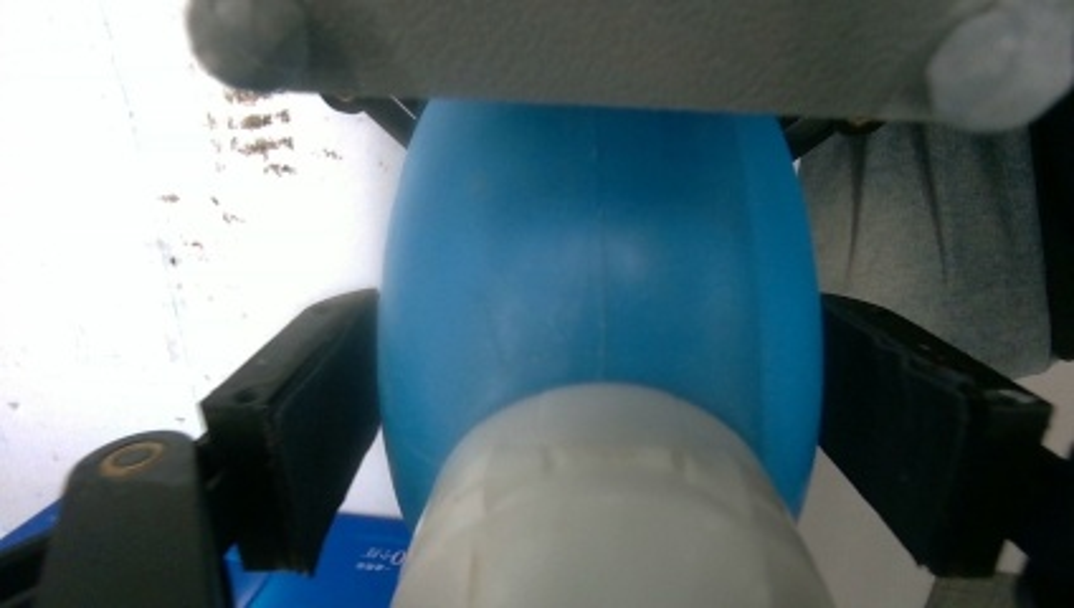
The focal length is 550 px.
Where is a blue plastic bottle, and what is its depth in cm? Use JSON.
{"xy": [599, 259], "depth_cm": 6.8}
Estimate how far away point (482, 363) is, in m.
0.070
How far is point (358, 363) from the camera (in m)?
0.089
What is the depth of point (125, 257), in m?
0.274
